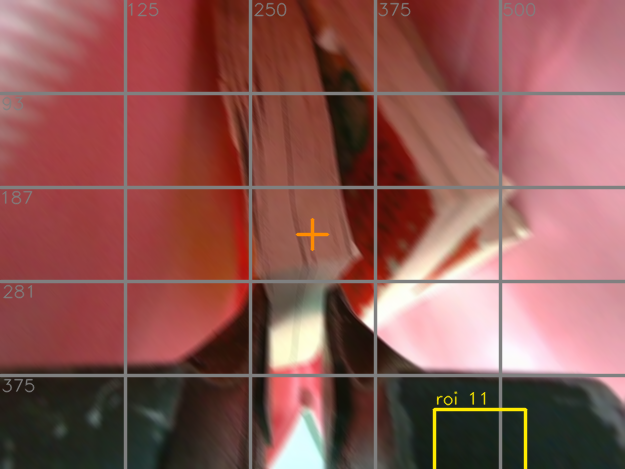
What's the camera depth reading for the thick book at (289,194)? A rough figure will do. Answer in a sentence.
Along the camera's viewing axis, the thick book at (289,194) is 12 centimeters out.

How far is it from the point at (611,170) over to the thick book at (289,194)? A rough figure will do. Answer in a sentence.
The thick book at (289,194) lies at a distance from the point at (611,170) of about 9 centimeters.

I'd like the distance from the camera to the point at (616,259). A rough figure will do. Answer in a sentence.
The range from the camera to the point at (616,259) is 11 centimeters.

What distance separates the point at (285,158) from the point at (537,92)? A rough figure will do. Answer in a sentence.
Going straight from the point at (285,158) to the point at (537,92) covers 8 centimeters.

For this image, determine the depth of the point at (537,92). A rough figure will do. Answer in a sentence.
Measured from the camera, the point at (537,92) is 12 centimeters away.

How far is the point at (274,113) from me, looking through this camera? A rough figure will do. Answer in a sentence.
In camera coordinates, the point at (274,113) has a depth of 13 centimeters.

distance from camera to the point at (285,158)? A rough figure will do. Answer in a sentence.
The estimated depth of the point at (285,158) from the camera is 12 centimeters.

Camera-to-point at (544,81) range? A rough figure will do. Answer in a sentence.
The point at (544,81) has a depth from the camera of 11 centimeters.

